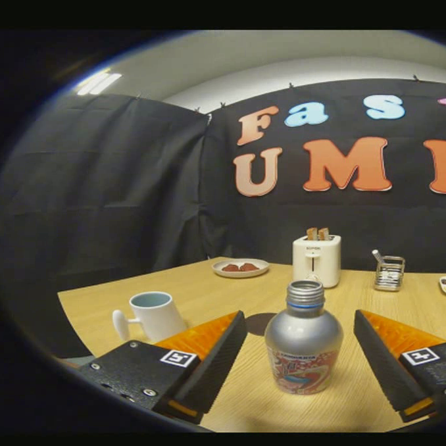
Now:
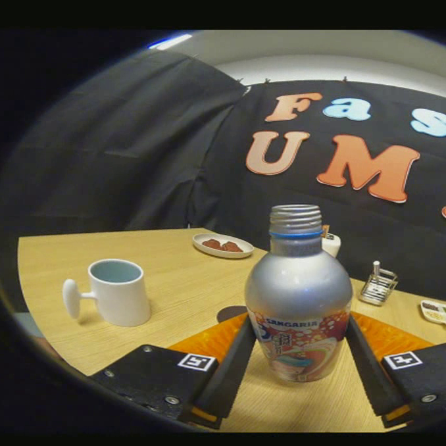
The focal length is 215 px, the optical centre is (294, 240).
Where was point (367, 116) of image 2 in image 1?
[325, 117]
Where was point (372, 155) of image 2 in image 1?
[344, 153]
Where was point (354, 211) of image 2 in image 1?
[348, 209]
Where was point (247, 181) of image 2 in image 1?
[245, 206]
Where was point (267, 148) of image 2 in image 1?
[250, 170]
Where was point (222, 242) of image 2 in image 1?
[239, 265]
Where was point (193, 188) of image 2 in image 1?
[199, 223]
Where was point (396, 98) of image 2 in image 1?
[343, 92]
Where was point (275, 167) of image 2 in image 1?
[264, 186]
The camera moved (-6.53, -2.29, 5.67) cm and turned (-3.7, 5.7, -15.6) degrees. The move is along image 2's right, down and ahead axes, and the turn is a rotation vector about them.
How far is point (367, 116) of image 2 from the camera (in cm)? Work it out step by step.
Match in image 1: (325, 117)
Lens distortion: too large to triangulate
Estimated depth ≈ 79.9 cm
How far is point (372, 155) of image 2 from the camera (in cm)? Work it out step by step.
Match in image 1: (344, 153)
Lens distortion: too large to triangulate
Estimated depth ≈ 82.3 cm
